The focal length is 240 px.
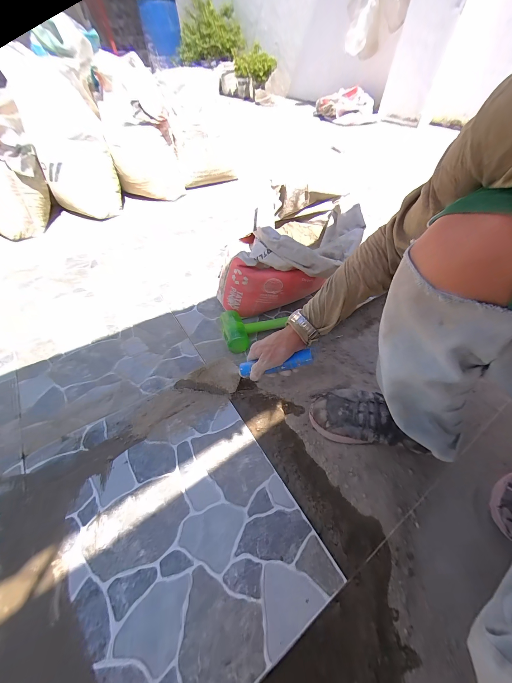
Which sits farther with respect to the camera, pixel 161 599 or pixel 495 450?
pixel 495 450

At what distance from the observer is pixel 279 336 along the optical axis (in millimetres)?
450

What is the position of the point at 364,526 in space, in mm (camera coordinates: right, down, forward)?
(189, 321, 425)

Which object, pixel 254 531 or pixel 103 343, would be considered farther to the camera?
pixel 103 343

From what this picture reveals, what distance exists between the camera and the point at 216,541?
41.1cm

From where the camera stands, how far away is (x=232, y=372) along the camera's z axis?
0.57 meters

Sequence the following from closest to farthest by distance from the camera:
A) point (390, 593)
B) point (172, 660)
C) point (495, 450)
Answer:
point (172, 660) < point (390, 593) < point (495, 450)

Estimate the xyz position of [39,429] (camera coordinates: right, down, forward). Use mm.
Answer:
(-470, 190, 529)

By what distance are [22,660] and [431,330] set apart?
678 mm

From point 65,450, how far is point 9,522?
12.6cm

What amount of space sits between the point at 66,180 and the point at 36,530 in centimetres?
118.3

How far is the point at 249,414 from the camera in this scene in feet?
1.83

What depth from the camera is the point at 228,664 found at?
1.085ft

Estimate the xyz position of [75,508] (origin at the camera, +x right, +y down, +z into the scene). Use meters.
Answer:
(-0.325, 0.301, 0.440)

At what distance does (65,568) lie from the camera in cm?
39.0

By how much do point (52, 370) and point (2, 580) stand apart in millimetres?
398

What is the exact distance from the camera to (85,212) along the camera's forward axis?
1.07m

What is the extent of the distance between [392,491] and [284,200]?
731mm

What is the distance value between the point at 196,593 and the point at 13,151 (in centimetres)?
140.2

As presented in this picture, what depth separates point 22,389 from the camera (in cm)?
58.4

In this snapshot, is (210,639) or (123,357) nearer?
(210,639)

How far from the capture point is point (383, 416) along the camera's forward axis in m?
0.47

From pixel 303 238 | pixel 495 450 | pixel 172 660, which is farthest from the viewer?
pixel 303 238
